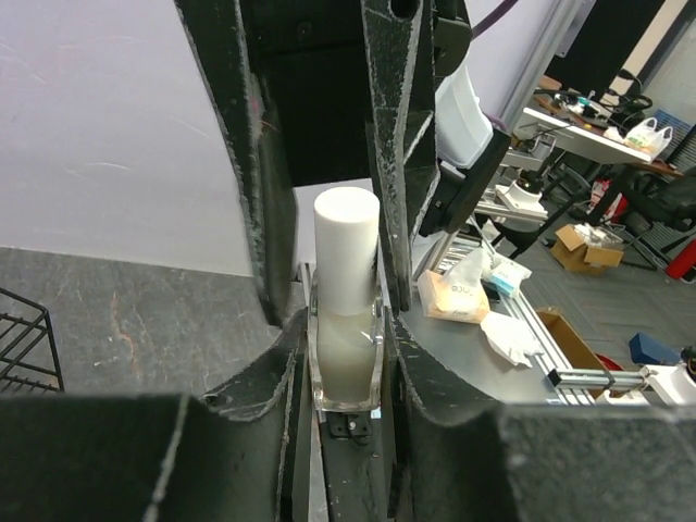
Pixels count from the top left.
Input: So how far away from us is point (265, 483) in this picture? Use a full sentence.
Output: Measured from the camera, point (265, 483) is 6.1 cm away.
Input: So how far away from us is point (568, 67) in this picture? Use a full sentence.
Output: Measured from the camera, point (568, 67) is 86.0 cm away.
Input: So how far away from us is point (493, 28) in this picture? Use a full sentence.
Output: Measured from the camera, point (493, 28) is 69.3 cm away.
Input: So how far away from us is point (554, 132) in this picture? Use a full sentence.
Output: Measured from the camera, point (554, 132) is 98.5 cm away.
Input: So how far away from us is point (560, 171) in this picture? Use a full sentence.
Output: Measured from the camera, point (560, 171) is 239.4 cm away.
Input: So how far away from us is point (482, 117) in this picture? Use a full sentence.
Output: Measured from the camera, point (482, 117) is 42.0 cm away.
